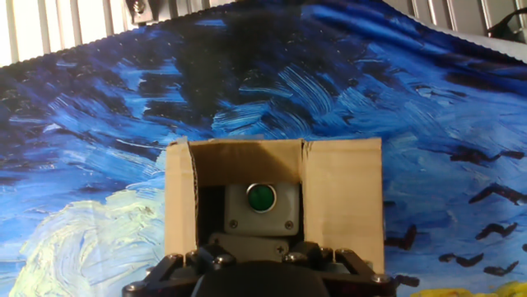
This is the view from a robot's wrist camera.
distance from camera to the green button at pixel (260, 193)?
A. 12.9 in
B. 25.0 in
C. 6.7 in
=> A
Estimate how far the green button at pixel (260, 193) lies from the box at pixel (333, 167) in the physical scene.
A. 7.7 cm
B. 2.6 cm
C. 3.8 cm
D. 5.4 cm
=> A
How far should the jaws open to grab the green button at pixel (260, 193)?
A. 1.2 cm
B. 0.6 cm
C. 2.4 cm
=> C
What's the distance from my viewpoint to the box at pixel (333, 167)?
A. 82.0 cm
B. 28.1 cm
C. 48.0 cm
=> B
